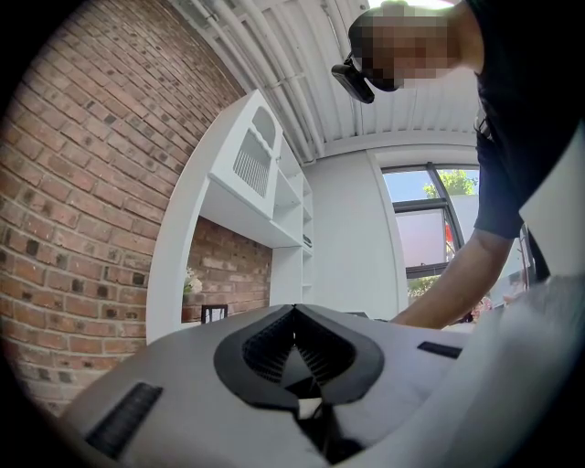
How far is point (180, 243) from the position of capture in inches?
10.08

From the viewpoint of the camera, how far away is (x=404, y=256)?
1497 mm

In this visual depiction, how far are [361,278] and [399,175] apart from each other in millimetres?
1730

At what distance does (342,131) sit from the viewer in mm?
1679

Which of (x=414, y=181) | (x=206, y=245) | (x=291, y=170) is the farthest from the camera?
(x=414, y=181)

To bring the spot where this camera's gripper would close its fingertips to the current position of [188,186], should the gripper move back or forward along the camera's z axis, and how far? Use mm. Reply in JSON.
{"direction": "forward", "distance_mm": 238}

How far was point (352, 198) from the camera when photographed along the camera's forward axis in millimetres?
1565

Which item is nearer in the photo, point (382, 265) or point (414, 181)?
point (382, 265)

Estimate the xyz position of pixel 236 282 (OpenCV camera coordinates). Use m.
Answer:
(-0.340, 0.293, 0.757)

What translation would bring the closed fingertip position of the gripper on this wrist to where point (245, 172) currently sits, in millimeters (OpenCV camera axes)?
(-176, -268, 333)

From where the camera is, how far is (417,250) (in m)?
1.450

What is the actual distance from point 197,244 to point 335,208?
1.449 m

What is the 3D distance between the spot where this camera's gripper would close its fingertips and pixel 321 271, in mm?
1402

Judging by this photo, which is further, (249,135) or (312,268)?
(312,268)

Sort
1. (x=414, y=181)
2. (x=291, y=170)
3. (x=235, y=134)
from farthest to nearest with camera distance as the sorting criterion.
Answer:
(x=414, y=181), (x=291, y=170), (x=235, y=134)

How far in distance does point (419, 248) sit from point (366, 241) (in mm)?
893

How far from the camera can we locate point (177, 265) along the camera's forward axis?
0.236 m

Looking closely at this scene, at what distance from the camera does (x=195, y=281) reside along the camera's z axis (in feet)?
1.302

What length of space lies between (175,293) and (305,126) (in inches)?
81.89

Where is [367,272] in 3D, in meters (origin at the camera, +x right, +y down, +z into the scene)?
(0.741, 0.393, 1.254)

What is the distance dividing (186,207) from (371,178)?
6.211 feet

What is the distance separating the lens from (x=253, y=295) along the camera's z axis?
87.8 cm

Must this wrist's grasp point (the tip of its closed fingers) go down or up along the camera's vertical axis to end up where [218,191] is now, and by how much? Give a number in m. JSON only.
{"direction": "up", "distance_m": 0.182}

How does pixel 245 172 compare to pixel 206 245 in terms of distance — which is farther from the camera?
pixel 206 245

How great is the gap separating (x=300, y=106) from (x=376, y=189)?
1254 mm

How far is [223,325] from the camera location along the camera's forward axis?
6.8 centimetres

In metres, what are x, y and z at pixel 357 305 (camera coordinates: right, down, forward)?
(0.627, 0.707, 1.188)
